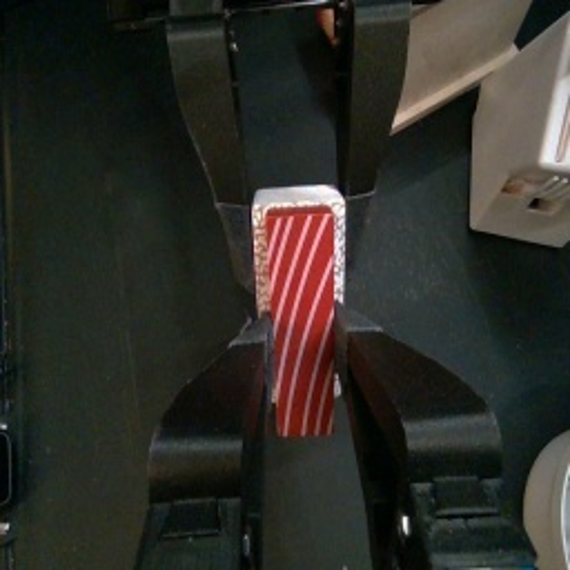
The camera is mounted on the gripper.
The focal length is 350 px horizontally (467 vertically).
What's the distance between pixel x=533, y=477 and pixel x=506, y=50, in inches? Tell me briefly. Approximately 9.7 inches.
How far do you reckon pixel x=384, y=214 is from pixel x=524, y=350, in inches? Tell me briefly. Somewhere around 4.7 inches.
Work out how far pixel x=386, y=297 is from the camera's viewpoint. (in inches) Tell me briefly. Somewhere near 10.1 inches.
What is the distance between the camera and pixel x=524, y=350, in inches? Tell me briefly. Close to 9.4 inches.
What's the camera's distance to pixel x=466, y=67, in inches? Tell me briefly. About 11.0 inches from the camera.
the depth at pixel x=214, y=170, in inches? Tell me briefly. Maybe 5.4 inches.
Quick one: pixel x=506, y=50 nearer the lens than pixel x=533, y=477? Nope.
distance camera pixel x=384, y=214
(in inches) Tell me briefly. It's about 10.7 inches away.
